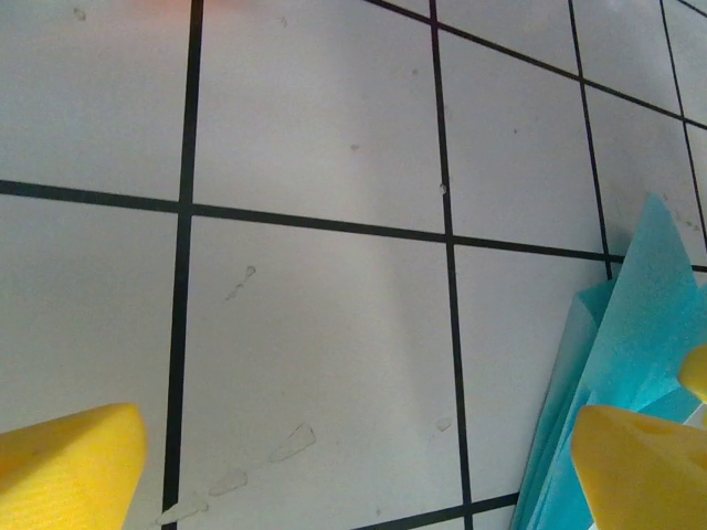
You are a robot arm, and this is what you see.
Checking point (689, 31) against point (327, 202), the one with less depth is point (327, 202).
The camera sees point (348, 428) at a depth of 14.1 centimetres.
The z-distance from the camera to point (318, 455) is 13.6 centimetres.
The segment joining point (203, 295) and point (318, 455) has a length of 6.1 centimetres.
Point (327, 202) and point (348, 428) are 7.6 centimetres apart.
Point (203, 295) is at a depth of 12.9 centimetres.
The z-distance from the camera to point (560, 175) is 21.5 centimetres.
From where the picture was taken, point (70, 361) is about 11.1 centimetres away.
